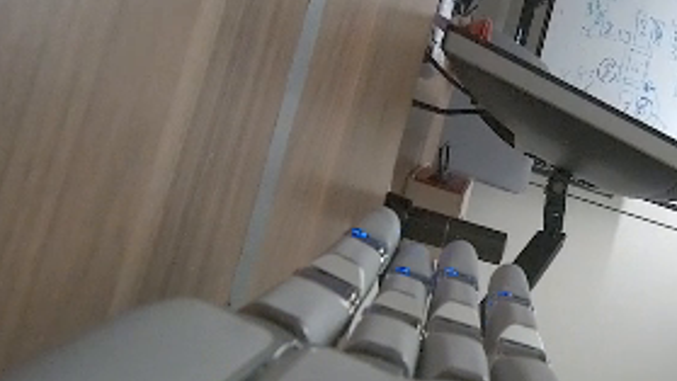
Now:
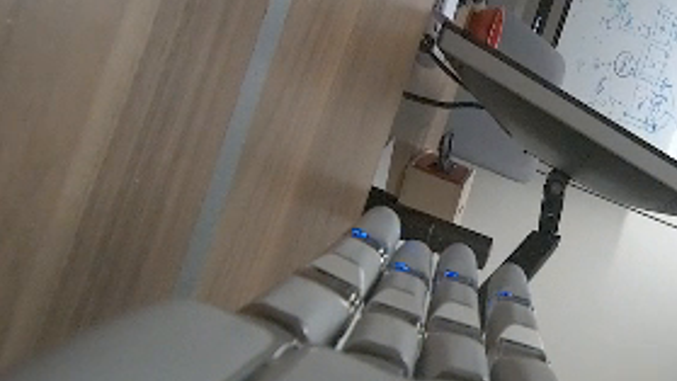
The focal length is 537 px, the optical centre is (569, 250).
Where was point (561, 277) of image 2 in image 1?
[561, 281]
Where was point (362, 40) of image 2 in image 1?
[383, 36]
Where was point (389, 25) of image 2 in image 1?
[400, 30]
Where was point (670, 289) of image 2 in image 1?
[668, 289]
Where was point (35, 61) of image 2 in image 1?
[140, 28]
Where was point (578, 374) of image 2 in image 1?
[580, 378]
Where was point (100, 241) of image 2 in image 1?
[182, 213]
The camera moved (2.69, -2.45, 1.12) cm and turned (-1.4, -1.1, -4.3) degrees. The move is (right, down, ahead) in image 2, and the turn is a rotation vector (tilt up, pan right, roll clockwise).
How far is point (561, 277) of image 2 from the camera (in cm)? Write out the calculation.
Match in image 1: (561, 281)
Lens distortion: small
Corrected for the turn = (561, 281) rotated by (1.4, 1.1, 4.3) degrees = (569, 268)
Parallax in y = 268 - 277 = -9 px, too small to triangulate
Depth by eye ≈ 234.9 cm
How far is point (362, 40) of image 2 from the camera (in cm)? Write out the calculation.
Match in image 1: (383, 36)
Lens distortion: small, but non-square pixels can throw off triangulation
Depth by eye ≈ 35.6 cm
